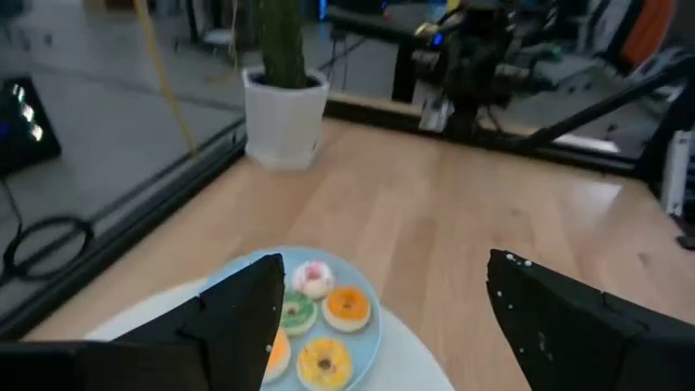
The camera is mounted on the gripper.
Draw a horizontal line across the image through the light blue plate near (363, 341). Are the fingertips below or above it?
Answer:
Above.
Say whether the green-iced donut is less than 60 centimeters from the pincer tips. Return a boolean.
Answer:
True
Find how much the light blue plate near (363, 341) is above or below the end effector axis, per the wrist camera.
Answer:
Down by 18.9 centimeters.
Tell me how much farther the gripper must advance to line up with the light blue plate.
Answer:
About 17.4 centimeters.
